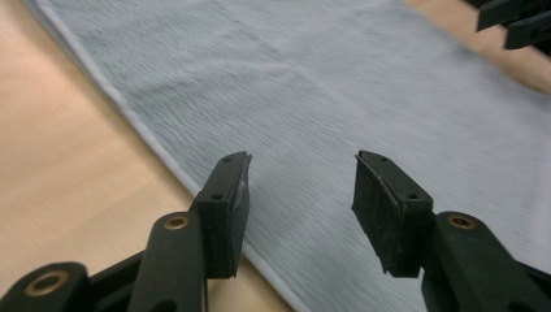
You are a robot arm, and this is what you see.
Under 14 cm from the camera, the spot at pixel (489, 116)? Yes or no?
no
Under 9 cm from the camera, the spot at pixel (150, 46)? Yes or no?
no
Under 31 cm from the camera, the spot at pixel (295, 295)? Yes or no?
yes
Under 5 cm from the camera, the spot at pixel (46, 174)? Yes or no?
no
Under 14 cm from the camera, the spot at pixel (131, 261)? Yes or no?
yes
Under 30 cm from the camera, the spot at pixel (283, 199)? Yes or no?
yes
Tell me if the spot at pixel (435, 107) is beyond 60 cm from the camera. Yes or no?
no
